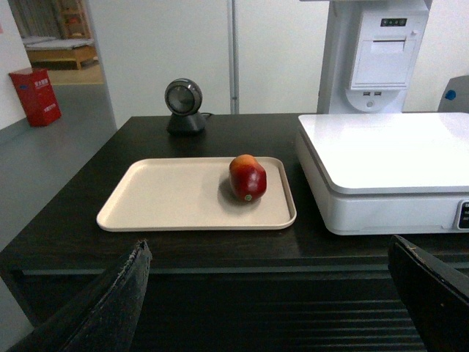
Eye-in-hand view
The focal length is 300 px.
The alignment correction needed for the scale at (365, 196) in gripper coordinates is 0.15 meters to the right and 0.13 meters down.
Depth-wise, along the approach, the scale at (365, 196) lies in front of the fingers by 0.24 meters.
